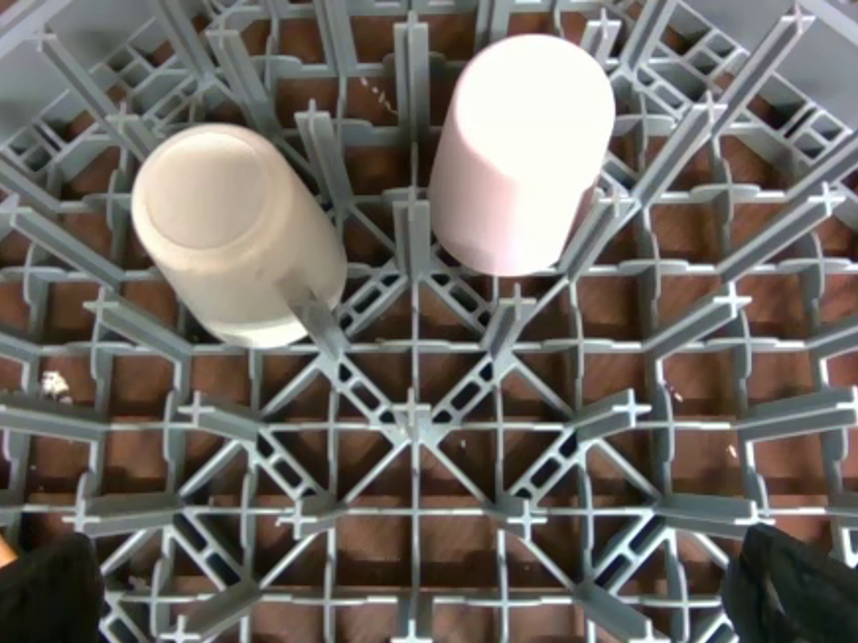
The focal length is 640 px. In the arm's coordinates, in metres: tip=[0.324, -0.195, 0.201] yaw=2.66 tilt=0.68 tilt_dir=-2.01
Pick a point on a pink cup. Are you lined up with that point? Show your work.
Pink cup: pixel (525, 135)
Going straight down, the gripper lands at: (423, 537)
Offset right in the picture: about 0.038 m
Offset up in the picture: about 0.139 m
Picture right, in the arm's axes = (cos(yaw), sin(yaw)) = (cos(2.66), sin(2.66)) = (-0.886, 0.463)
Picture up, in the arm's axes = (-sin(yaw), cos(yaw)) = (-0.463, -0.886)
Move = offset right * picture right + offset up * picture up = 0.038 * (-0.886, 0.463) + 0.139 * (-0.463, -0.886) = (-0.098, -0.106) m
Goal = tip + move = (0.324, -0.195) + (-0.098, -0.106) = (0.226, -0.301) m
Length of the move = sqrt((-0.098)^2 + (-0.106)^2) = 0.144 m
Lined up (within 0.02 m)? 0.144 >= 0.02, so no
